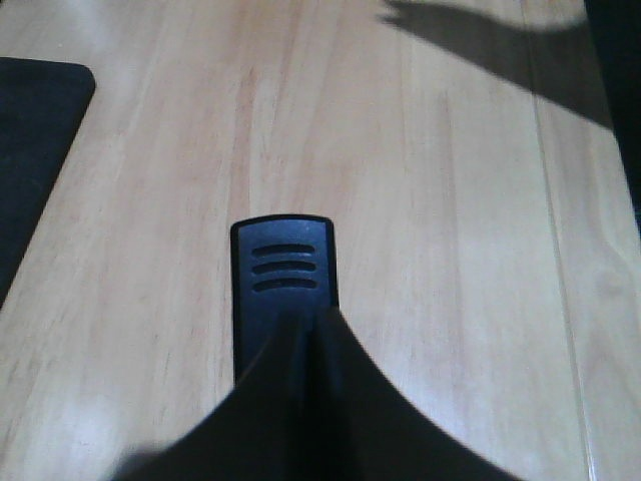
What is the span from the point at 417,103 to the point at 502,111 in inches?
1.84

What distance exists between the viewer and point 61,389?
0.220 m

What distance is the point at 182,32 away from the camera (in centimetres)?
32.5

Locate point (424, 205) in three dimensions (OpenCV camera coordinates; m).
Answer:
(0.059, -0.006, 0.251)

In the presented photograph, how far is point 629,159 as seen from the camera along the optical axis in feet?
0.849

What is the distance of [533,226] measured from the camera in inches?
9.59

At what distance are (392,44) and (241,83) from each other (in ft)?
0.316

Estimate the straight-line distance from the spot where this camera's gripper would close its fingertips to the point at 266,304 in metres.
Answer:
0.023

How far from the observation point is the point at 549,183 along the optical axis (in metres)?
0.254

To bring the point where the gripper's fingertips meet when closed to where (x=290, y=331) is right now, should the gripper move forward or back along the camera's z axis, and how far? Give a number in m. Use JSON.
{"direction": "back", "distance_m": 0.019}

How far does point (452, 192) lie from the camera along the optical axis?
25.4 centimetres

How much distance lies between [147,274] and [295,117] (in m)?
0.118

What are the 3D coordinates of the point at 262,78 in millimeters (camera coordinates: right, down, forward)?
(-27, -84, 299)

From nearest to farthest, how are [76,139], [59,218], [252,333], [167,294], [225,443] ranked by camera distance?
[225,443]
[252,333]
[167,294]
[59,218]
[76,139]

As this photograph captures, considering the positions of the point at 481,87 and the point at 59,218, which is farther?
the point at 481,87

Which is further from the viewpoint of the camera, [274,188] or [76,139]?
[76,139]

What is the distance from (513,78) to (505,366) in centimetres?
16.6

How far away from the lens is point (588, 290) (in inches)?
8.99

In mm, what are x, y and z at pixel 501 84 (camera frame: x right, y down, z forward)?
(112, -77, 287)

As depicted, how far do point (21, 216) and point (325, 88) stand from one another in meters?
0.179

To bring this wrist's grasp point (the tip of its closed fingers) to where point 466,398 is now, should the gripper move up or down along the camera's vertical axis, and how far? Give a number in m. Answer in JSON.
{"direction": "down", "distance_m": 0.046}

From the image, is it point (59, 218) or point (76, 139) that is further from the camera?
point (76, 139)

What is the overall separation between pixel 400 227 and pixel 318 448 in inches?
6.23

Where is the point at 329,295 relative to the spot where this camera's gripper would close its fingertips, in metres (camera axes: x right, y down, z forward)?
(0.006, -0.008, 0.023)

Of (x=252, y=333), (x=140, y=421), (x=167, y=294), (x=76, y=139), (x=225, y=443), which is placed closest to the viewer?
(x=225, y=443)

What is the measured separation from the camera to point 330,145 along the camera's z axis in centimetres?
27.2

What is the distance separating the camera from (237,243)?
0.485 ft
